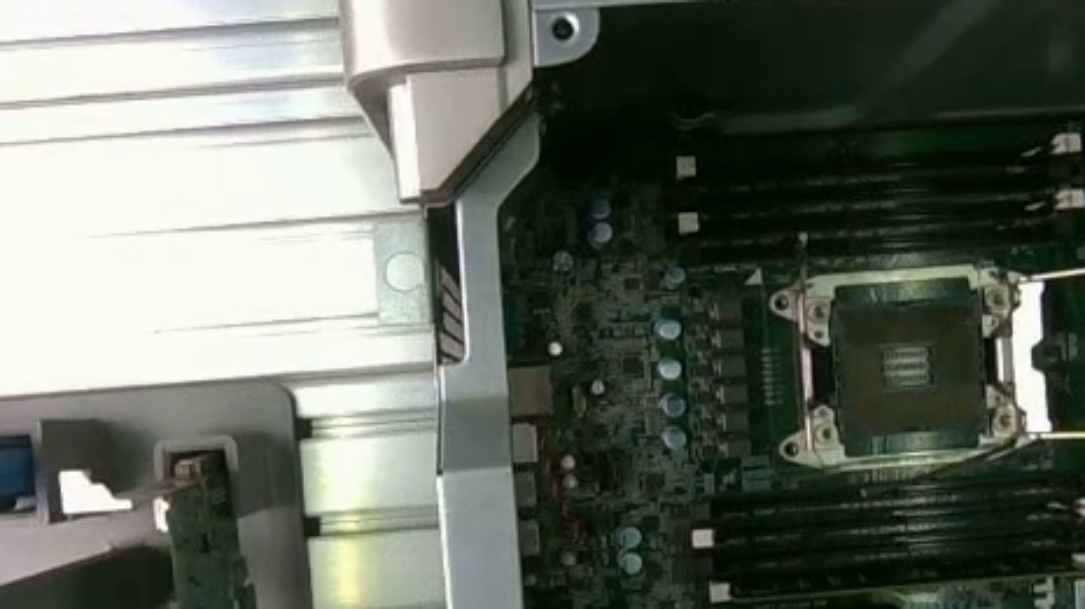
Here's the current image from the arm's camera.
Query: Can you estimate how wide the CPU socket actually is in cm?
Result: 8.0 cm
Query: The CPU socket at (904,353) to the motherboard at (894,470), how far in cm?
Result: 4.5 cm
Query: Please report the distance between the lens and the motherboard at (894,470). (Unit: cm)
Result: 35.3 cm
